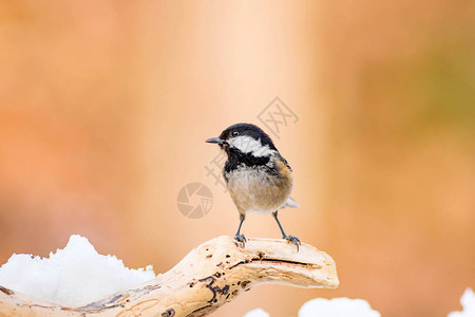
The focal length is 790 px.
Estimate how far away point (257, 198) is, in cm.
46.9
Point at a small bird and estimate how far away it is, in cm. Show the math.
Location: (255, 174)
Edges: (235, 125), (297, 249)
Span in pixels = √((297 - 235)² + (249 - 125)²) = 139 px
Physical span ≈ 8.2 cm
Depth = focal length · physical span / span in pixels = 790 · 8.2 / 139 = 46.6 cm
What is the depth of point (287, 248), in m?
0.475
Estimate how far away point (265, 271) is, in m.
0.455
